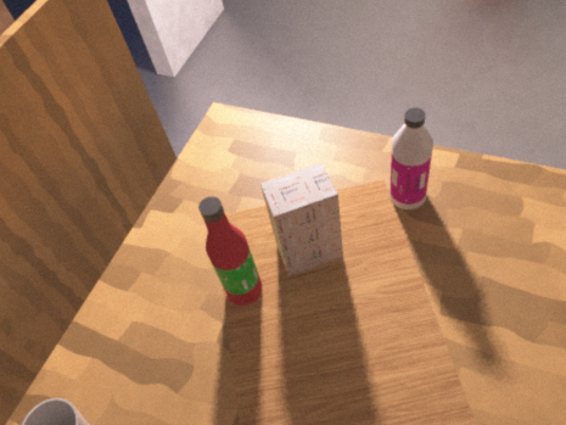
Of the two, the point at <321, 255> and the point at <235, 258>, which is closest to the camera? the point at <235, 258>
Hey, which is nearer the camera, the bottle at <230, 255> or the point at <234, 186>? the bottle at <230, 255>
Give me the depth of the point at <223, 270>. about 76.7 cm
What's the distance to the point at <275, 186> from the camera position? about 77.1 cm
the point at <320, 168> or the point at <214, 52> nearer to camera the point at <320, 168>
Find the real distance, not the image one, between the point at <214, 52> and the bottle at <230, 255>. about 208.3 cm
